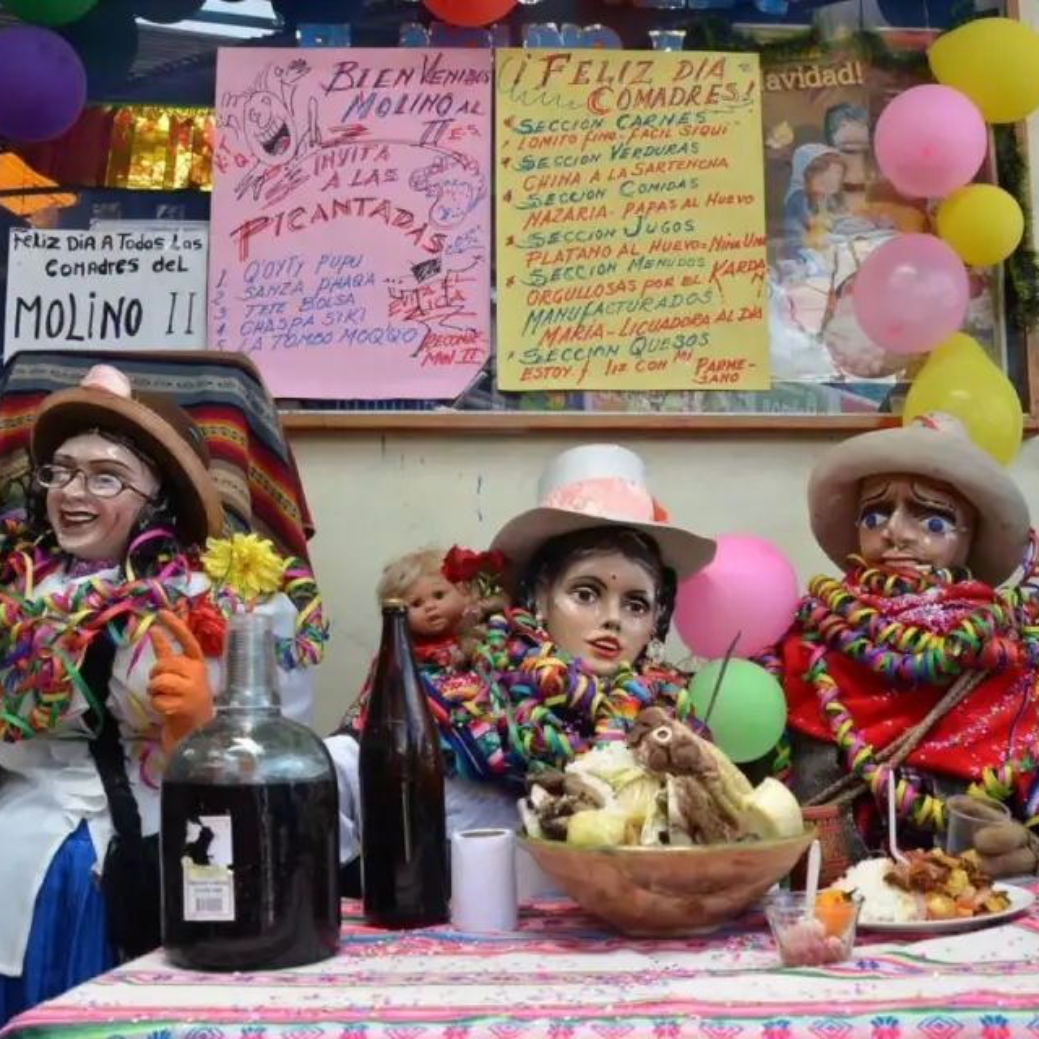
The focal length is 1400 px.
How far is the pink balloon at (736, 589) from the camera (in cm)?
228.5
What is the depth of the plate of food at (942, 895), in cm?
138.8
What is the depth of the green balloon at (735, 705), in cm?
194.8
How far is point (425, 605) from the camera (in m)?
2.387
